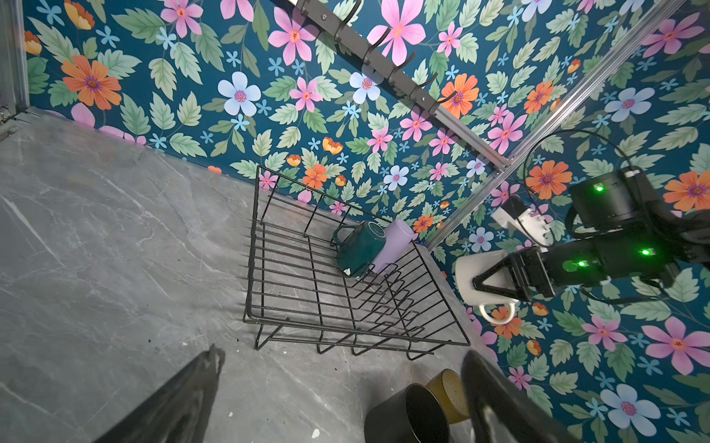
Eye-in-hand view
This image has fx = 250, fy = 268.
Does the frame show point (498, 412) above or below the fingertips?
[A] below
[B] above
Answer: A
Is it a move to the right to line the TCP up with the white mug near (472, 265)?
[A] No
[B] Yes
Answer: B
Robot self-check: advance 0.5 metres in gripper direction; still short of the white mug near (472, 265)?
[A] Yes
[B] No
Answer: B
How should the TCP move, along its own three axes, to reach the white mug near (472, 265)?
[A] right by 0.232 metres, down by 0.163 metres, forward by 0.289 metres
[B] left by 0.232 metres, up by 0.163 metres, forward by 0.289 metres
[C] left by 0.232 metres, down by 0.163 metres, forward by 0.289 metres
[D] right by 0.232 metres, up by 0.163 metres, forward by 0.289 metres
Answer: A
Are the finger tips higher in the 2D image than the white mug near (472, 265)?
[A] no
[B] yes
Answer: A
